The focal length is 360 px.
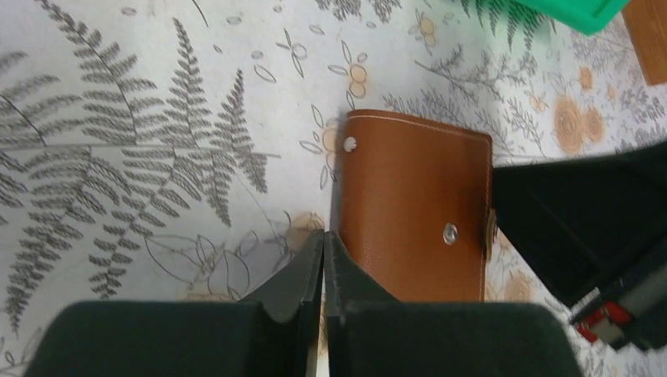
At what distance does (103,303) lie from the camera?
3.3cm

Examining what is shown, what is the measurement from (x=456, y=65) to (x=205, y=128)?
151 millimetres

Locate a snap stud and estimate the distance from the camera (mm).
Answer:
[449, 233], 168 mm

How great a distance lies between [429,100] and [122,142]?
14.9 cm

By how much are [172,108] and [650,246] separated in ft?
0.57

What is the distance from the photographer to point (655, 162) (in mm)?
123

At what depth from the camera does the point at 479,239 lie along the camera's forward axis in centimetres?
17.7

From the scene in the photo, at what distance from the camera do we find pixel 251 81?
144 millimetres

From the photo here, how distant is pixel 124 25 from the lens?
0.12 m

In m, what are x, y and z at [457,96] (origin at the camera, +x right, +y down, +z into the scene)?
(0.072, -0.053, 0.208)

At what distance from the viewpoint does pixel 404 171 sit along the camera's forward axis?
0.16 meters

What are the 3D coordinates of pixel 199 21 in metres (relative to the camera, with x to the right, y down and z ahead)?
(-0.051, -0.064, 0.135)

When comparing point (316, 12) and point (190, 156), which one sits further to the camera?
point (316, 12)

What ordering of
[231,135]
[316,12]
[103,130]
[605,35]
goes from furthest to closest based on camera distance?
[605,35] → [316,12] → [231,135] → [103,130]

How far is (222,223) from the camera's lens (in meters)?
0.13

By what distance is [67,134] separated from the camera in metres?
0.11

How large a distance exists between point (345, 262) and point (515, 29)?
229 millimetres

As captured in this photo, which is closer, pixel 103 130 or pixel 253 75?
pixel 103 130
